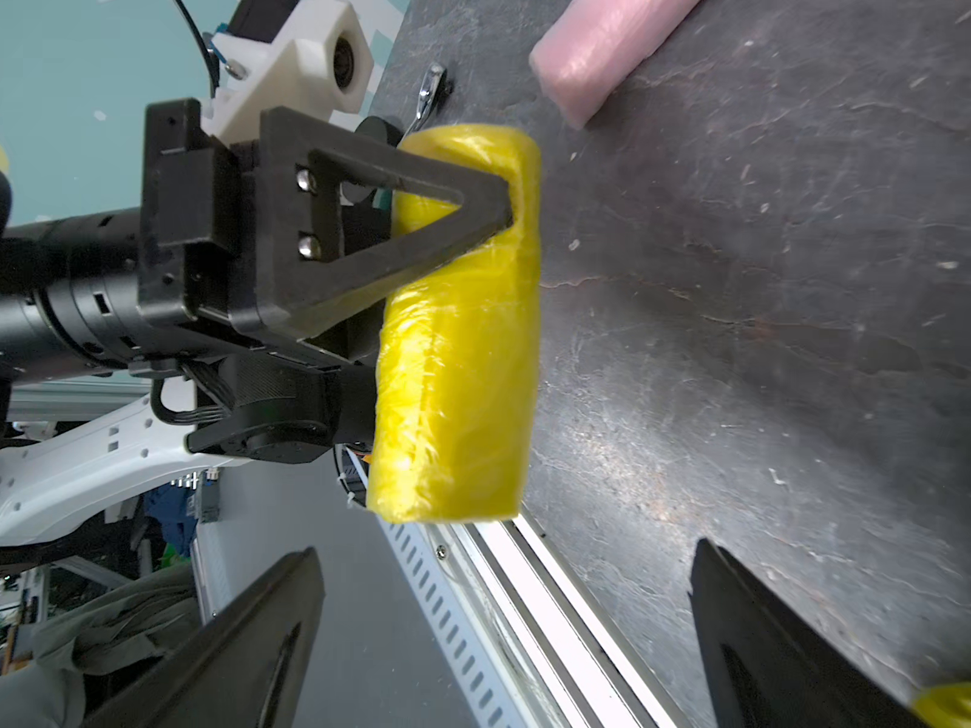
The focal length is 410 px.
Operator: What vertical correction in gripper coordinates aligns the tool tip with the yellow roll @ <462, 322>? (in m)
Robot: up: 0.038
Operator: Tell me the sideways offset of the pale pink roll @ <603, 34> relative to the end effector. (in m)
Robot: right: 0.056
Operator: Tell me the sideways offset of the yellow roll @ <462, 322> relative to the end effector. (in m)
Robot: left: 0.013
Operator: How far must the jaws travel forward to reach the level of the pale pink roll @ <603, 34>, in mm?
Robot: 216
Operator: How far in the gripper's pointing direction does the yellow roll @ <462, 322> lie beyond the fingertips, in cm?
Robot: 5.8
